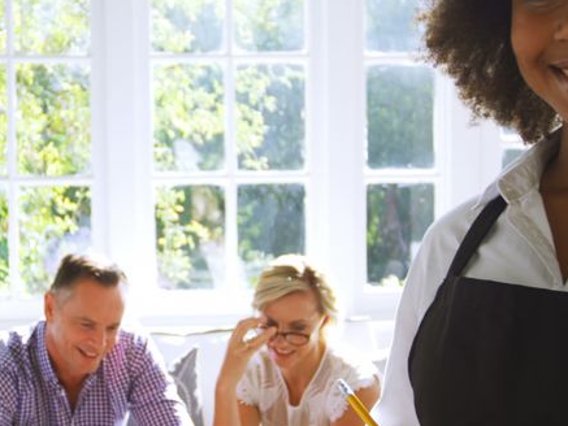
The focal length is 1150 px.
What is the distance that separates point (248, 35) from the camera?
13.3 feet

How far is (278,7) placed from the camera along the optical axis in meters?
4.08

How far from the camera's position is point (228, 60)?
4029mm

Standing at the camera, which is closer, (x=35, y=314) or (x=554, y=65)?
(x=554, y=65)

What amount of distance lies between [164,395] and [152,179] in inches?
46.0

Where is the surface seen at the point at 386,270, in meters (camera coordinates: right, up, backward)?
(0.37, -0.21, -4.24)

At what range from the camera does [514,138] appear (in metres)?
4.31

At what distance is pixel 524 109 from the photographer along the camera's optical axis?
1.50m

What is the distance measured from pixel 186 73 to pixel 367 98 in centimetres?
66

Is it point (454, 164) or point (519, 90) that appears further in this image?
point (454, 164)

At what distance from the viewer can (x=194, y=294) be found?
13.4ft

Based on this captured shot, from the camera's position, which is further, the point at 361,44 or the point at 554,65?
the point at 361,44

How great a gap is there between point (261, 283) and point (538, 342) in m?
1.84

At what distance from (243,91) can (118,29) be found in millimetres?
496

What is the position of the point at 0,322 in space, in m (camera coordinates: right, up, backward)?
(-0.98, -0.38, -3.93)

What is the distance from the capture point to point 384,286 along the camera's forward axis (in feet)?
13.9

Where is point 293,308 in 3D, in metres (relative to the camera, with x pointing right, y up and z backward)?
(0.02, -0.24, -2.95)

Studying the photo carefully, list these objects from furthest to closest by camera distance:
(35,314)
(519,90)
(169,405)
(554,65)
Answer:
(35,314) → (169,405) → (519,90) → (554,65)

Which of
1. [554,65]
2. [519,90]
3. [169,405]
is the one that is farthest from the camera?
[169,405]

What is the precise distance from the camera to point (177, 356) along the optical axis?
137 inches

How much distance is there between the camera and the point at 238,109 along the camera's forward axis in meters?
4.08

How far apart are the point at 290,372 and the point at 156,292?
1168mm

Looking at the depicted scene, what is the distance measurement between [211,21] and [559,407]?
3.05m
